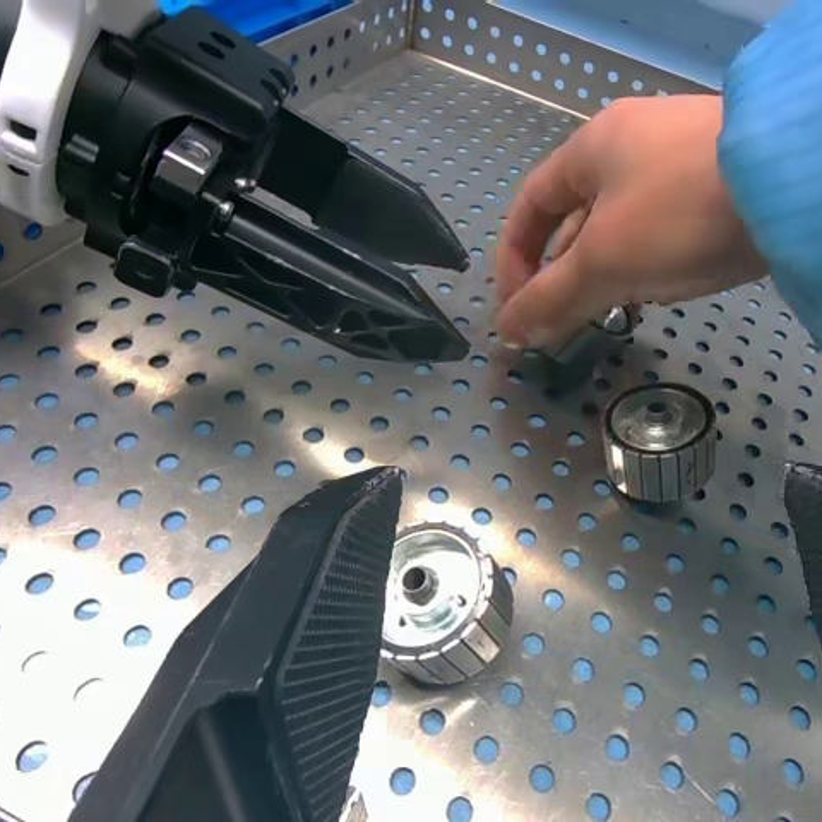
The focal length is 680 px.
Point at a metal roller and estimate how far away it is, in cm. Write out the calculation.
Location: (658, 427)
Endpoints: (655, 384), (665, 500)
Size in pixels = sqrt((665 - 655)**2 + (500 - 384)**2) = 116 px
True size ~ 4.1 cm
Depth = focal length * true size / size in pixels = 680 * 4.1 / 116 = 24.0 cm
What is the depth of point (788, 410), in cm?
29.0
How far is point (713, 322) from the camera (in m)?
0.316
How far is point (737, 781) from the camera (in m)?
0.185
